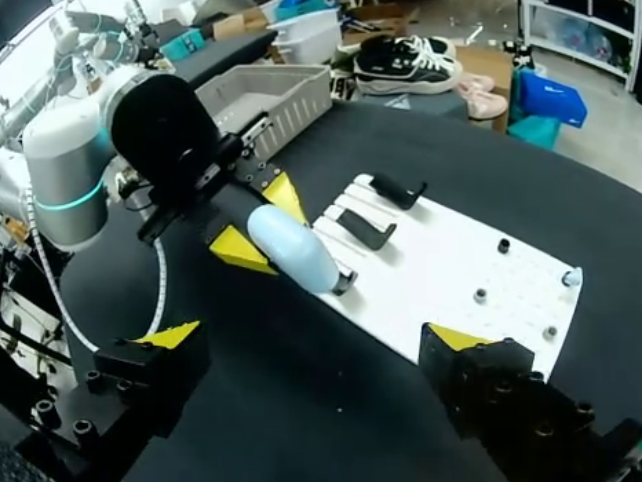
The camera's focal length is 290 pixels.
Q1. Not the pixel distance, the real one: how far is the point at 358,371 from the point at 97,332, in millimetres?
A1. 411 mm

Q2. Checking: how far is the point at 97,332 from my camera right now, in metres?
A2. 0.352 m

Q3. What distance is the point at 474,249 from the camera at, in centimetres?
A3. 26.3 cm

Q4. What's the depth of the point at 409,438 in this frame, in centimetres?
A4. 19.3 cm

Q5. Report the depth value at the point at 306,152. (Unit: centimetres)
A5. 44.4 cm

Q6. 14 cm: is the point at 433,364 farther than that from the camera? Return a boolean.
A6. false

